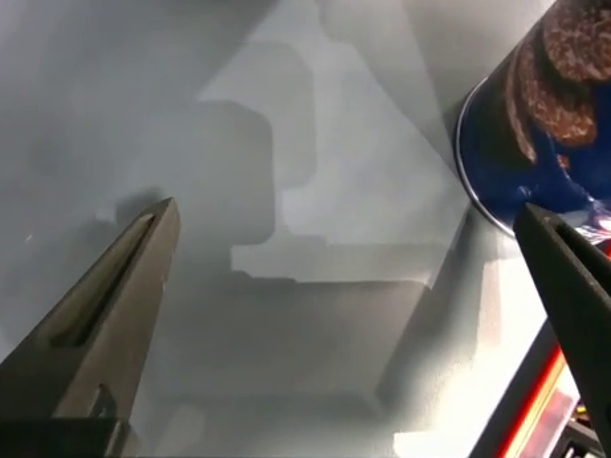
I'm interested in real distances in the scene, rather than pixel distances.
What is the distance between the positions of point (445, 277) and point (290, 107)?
0.249ft

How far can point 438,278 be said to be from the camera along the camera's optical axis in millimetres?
140

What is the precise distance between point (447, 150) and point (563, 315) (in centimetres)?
6.6

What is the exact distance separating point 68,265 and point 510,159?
13.6 cm

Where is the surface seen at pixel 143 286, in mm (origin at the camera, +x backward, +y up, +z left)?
(-103, -14, 38)

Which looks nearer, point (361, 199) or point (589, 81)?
point (589, 81)

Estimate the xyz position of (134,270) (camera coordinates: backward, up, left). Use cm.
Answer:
(-9.8, -0.9, 3.8)

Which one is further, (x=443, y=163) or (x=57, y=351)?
(x=443, y=163)

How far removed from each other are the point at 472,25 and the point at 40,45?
0.485 ft

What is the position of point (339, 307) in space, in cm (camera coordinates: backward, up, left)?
(-13.4, -2.4, -1.1)

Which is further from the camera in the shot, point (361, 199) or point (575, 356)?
point (361, 199)

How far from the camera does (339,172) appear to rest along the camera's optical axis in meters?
0.141

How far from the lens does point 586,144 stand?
0.098 m

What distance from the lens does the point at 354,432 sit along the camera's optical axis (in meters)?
0.129

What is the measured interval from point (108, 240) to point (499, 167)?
122mm

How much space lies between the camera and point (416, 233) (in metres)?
0.140

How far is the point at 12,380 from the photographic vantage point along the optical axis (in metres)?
0.072

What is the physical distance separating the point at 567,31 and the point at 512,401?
0.366 ft

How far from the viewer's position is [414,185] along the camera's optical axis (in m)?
0.142

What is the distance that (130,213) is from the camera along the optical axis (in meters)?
0.138

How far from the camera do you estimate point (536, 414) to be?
13.9cm
